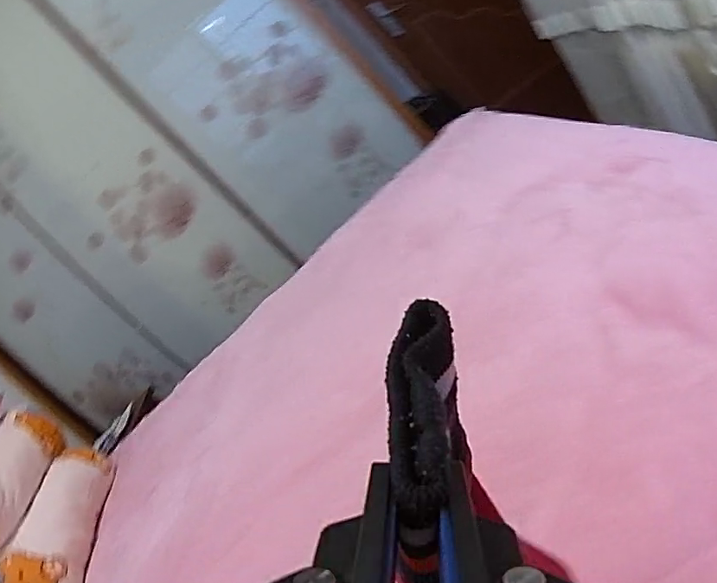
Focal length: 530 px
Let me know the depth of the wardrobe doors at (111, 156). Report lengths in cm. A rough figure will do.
189 cm
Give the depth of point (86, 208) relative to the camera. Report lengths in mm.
1948 mm
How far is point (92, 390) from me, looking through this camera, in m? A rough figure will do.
2.25 m
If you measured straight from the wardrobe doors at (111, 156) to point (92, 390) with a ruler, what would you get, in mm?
1081 mm
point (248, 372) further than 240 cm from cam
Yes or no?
no
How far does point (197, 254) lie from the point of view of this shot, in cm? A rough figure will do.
209 cm
